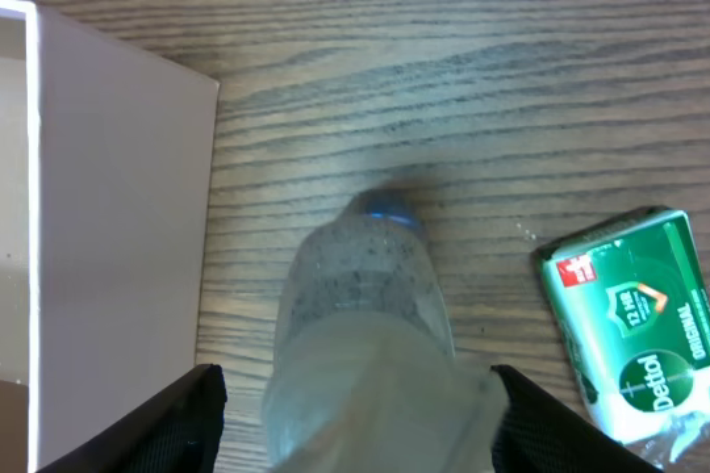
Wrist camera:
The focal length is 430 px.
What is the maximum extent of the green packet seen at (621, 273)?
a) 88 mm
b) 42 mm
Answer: a
